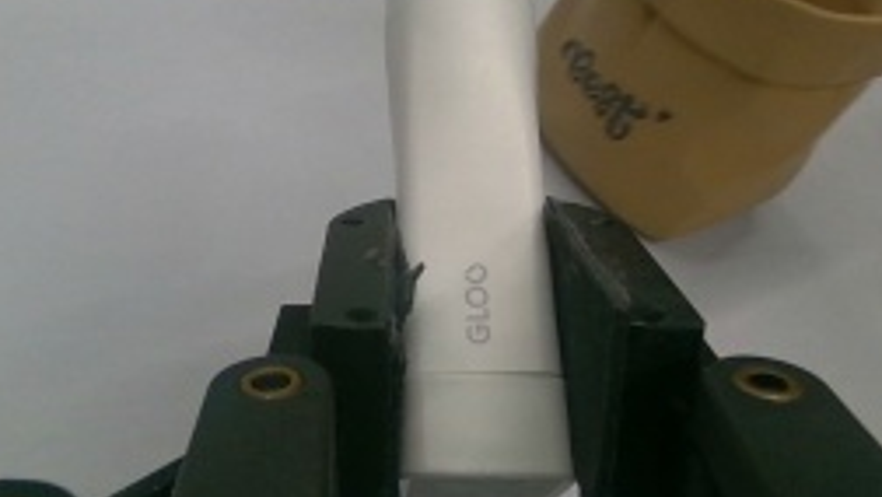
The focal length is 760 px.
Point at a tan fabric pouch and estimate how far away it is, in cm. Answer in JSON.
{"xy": [705, 71], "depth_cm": 17.5}
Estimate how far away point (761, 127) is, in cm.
18.0
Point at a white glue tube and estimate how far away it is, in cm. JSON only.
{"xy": [488, 456], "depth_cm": 8.0}
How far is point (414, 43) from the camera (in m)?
0.101
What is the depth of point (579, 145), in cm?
21.1
